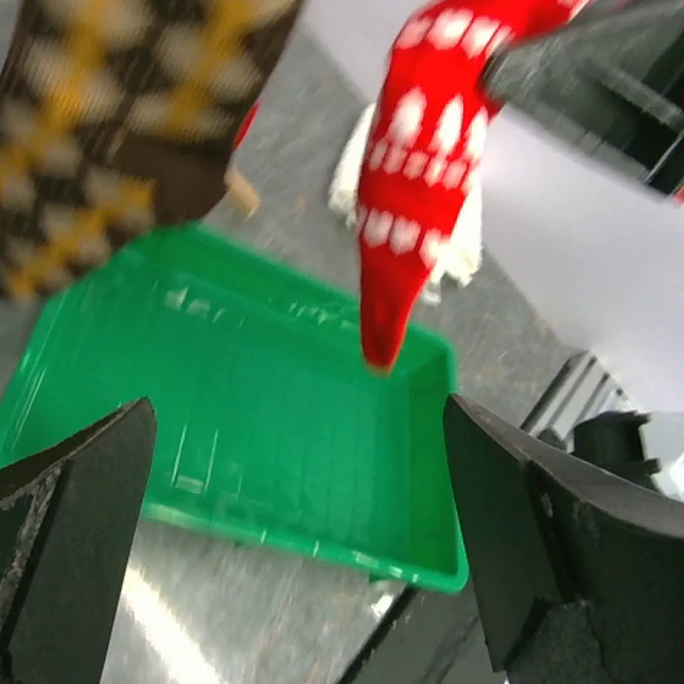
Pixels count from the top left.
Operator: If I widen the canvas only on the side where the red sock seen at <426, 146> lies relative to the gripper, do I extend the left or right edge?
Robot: Right
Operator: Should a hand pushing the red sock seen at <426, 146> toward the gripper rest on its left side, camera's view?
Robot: No
